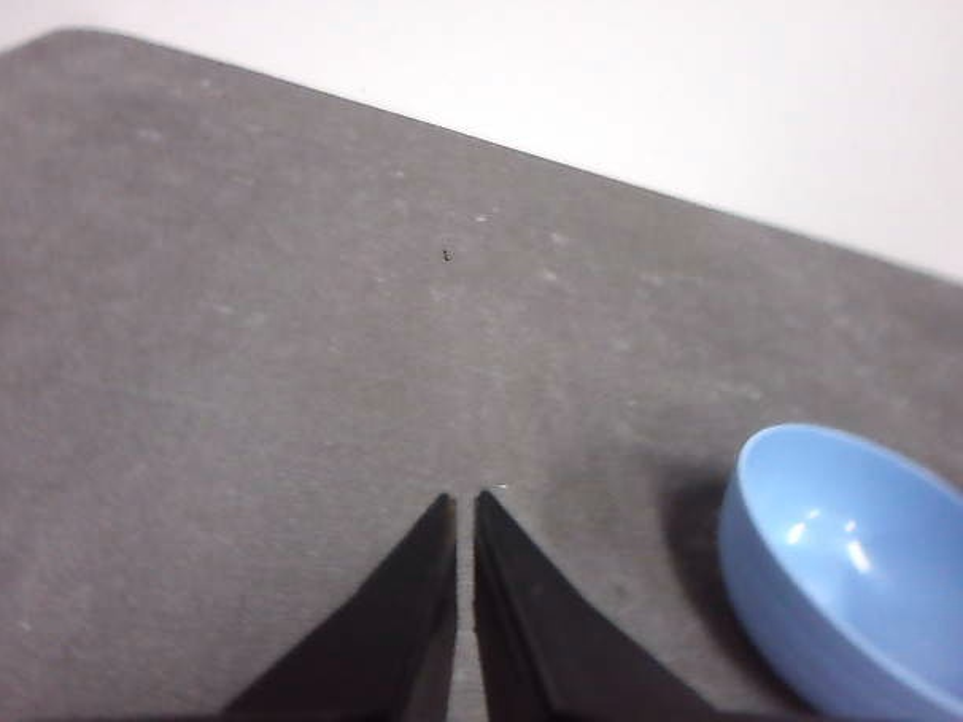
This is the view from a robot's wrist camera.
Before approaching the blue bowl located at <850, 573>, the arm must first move 16.7cm right and 13.5cm down.
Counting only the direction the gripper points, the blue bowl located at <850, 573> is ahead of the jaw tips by 15.7cm.
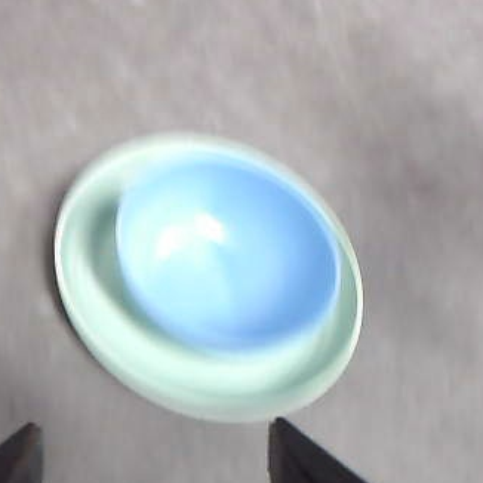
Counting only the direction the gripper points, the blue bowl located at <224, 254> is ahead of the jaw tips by 32.3cm.
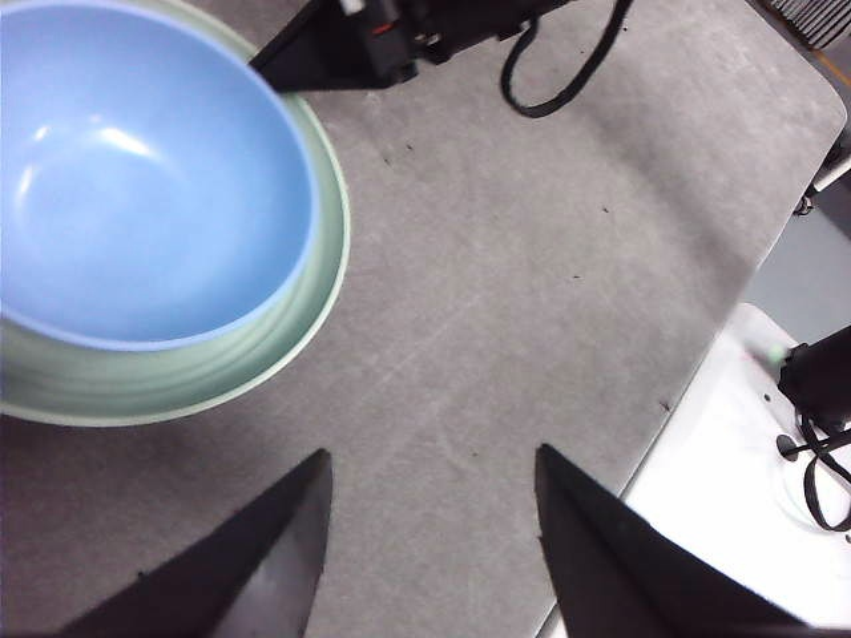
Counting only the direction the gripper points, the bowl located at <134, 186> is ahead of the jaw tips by 17.5cm.
